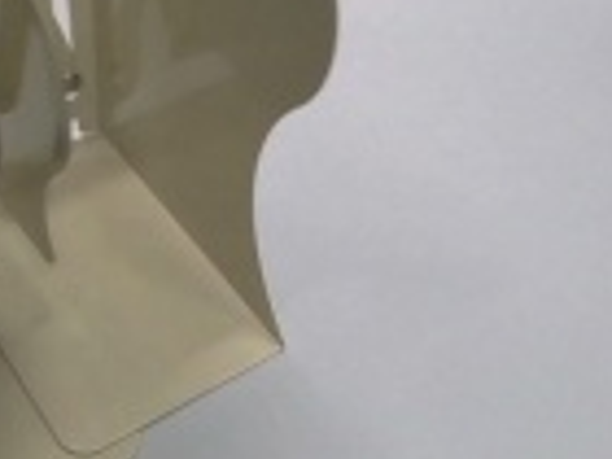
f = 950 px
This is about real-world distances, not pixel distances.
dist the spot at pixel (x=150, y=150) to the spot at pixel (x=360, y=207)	89 millimetres
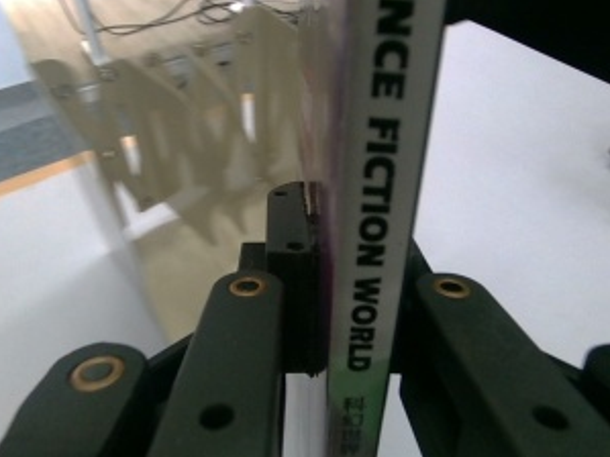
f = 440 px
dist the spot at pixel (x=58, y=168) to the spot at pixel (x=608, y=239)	548 millimetres
